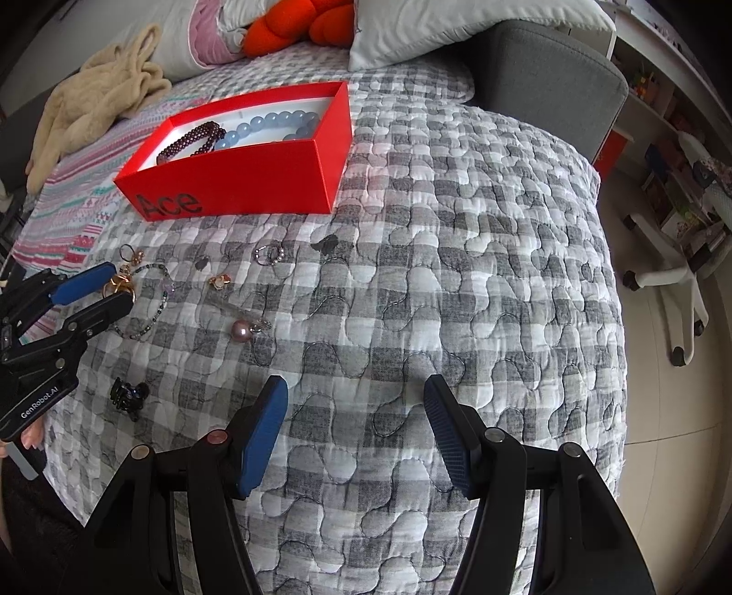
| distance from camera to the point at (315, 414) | 5 inches |
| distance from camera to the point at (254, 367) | 5 inches |
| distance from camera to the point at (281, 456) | 5 inches |
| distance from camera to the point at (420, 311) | 6 inches |
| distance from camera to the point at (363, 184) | 7 inches |
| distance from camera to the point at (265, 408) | 3 inches |
